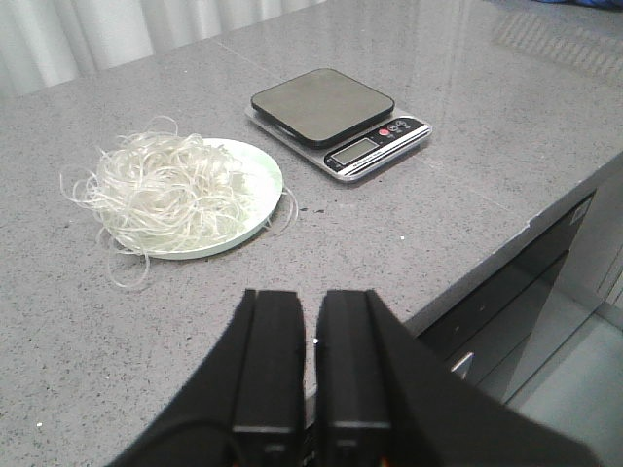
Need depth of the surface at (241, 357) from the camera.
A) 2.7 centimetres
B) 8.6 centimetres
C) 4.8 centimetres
B
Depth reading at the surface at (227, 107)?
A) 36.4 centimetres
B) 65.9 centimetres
B
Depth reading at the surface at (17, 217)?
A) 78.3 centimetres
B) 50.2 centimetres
B
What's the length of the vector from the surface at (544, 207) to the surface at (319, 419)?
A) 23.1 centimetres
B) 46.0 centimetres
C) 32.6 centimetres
B
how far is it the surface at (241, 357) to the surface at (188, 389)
1.2 centimetres
